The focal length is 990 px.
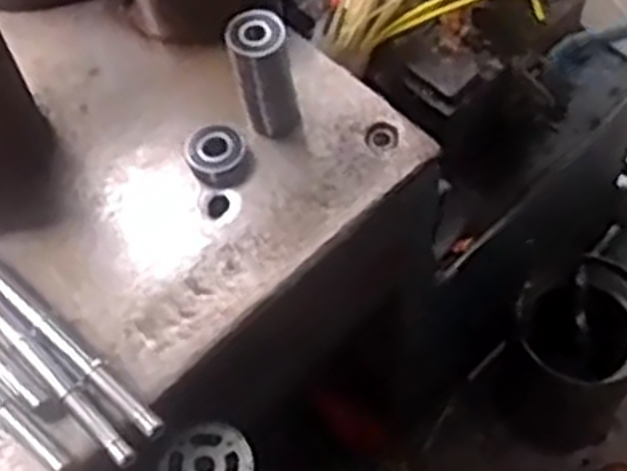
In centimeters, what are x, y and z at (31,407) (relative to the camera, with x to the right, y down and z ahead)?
(-14.0, 8.6, 49.7)

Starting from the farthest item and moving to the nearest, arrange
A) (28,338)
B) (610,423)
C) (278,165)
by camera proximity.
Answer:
1. (610,423)
2. (278,165)
3. (28,338)

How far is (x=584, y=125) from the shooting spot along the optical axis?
810 millimetres

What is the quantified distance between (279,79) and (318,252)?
0.10 meters

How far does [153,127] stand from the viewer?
1.953ft

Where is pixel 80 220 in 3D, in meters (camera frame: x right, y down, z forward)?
(-0.130, -0.008, 0.565)

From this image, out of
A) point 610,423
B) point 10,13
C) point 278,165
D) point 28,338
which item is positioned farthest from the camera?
point 610,423

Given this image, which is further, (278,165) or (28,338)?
(278,165)

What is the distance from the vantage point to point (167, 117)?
1.968 ft

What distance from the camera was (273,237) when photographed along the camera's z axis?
0.55m

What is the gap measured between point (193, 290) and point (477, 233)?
299mm

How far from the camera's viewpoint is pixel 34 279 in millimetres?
544

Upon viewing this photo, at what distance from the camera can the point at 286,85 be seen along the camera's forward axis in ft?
1.82

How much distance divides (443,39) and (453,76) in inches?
1.26

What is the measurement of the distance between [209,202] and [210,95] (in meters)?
0.08

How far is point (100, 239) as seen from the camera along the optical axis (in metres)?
0.56

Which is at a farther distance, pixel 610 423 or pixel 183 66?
pixel 610 423

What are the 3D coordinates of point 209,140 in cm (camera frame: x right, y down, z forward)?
(-5.9, -5.4, 57.0)

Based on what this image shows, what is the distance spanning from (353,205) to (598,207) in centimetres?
47.6

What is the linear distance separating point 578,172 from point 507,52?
22.8 centimetres

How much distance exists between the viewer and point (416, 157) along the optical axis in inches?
22.38

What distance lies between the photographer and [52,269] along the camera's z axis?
1.798ft

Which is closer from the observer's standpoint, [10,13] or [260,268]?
[260,268]
